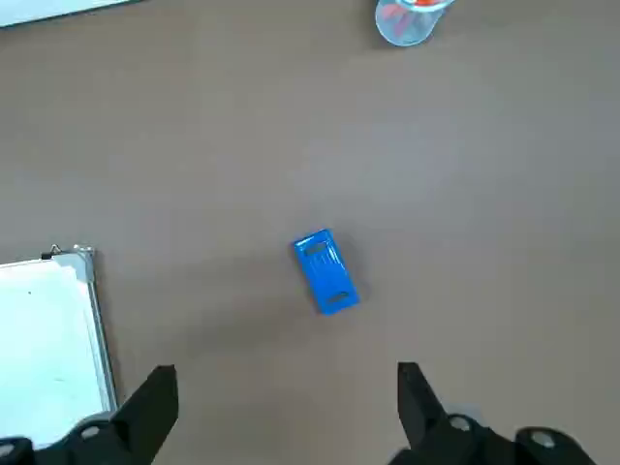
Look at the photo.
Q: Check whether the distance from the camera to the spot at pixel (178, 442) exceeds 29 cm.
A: yes
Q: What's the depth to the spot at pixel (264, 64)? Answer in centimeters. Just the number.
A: 51.3
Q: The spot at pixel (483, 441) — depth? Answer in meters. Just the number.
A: 0.091
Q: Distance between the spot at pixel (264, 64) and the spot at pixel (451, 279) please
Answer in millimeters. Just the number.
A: 393
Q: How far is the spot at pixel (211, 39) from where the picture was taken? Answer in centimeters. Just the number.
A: 51.5
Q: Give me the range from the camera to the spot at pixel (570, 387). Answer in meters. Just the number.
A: 0.516
